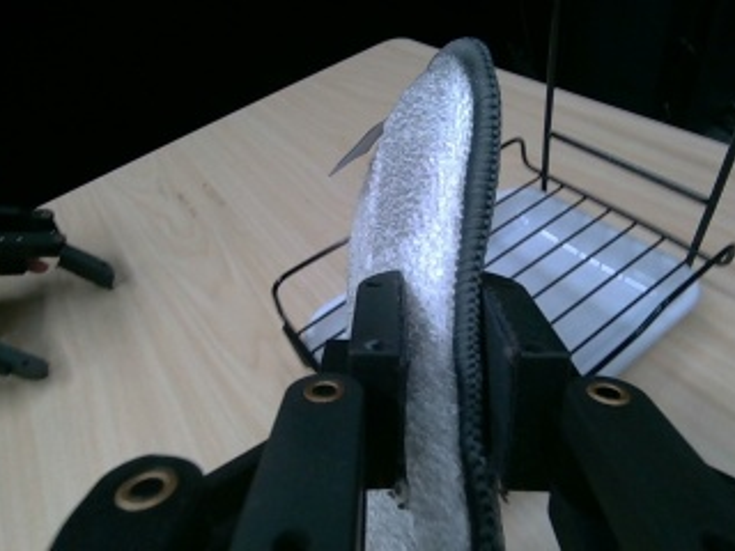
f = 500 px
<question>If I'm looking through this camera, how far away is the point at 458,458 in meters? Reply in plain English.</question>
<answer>Close to 0.081 m.</answer>
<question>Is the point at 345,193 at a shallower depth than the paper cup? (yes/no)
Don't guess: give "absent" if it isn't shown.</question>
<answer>absent</answer>
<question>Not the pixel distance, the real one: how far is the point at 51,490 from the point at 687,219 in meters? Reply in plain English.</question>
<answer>Close to 0.416 m.</answer>
